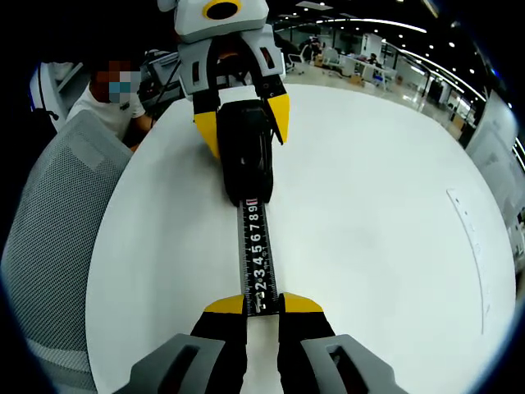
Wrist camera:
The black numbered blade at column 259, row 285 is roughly 24 mm across.
